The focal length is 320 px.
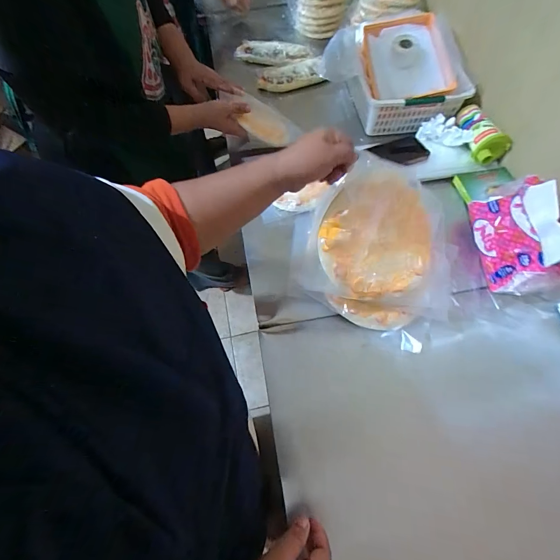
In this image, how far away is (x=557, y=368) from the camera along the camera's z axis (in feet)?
1.680

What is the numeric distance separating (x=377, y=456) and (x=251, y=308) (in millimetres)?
854

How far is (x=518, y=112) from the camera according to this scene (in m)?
0.807

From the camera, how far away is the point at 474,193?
2.111ft

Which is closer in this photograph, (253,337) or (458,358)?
(458,358)

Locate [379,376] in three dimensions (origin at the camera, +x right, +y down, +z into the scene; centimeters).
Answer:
(20.4, 19.7, 64.2)

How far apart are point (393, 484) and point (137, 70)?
2.938 ft

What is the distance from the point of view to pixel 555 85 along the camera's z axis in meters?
0.718

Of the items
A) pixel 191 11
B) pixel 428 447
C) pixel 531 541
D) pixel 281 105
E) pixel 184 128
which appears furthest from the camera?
pixel 191 11

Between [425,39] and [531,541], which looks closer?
[531,541]

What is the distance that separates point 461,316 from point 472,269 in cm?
10.1

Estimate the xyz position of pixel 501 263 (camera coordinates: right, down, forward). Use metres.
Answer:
(0.393, -0.030, 0.558)

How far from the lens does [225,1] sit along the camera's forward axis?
108.4 cm

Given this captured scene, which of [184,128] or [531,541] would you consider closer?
[531,541]

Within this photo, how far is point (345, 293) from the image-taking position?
19.34 inches

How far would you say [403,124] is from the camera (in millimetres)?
751

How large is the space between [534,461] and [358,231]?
0.451m

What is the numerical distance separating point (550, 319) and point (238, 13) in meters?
1.312

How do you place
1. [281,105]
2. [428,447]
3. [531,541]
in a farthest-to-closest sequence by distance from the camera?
[281,105]
[428,447]
[531,541]

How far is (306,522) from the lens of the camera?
13.84 inches

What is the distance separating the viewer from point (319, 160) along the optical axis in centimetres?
39.9

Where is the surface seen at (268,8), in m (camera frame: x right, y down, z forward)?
(-0.039, -0.925, 1.073)

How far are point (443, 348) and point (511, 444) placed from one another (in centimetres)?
17.4
